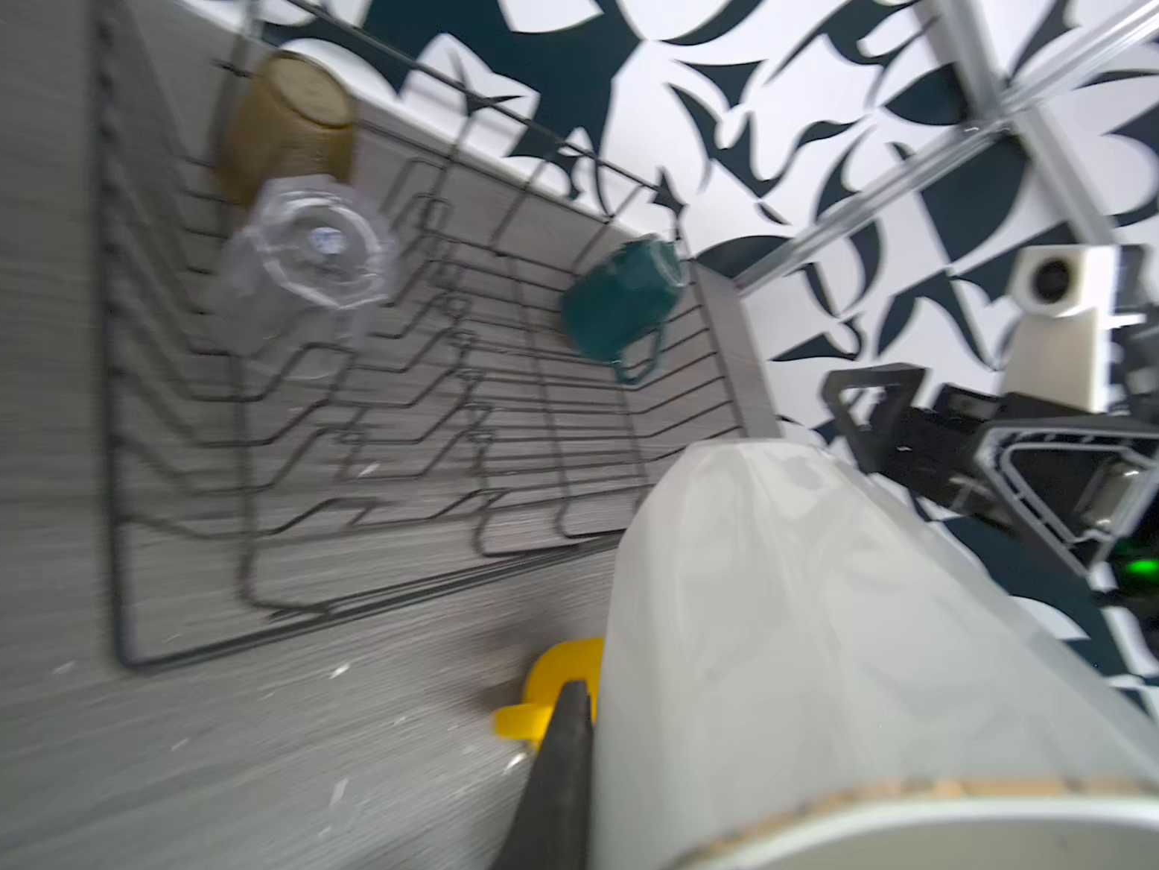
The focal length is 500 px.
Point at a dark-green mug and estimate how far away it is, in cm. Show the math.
Pixel: (617, 303)
Opposite edges: (598, 360), (642, 238)
Apparent span = sqrt((642 - 598)^2 + (360 - 238)^2) = 130 px
Physical span: about 11.7 cm
Distance = focal length * physical span / apparent span = 500 * 11.7 / 130 = 45.0 cm
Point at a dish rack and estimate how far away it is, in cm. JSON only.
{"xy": [305, 508], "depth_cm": 30.7}
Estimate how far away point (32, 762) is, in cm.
21.0
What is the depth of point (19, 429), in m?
0.24
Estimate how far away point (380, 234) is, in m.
0.28
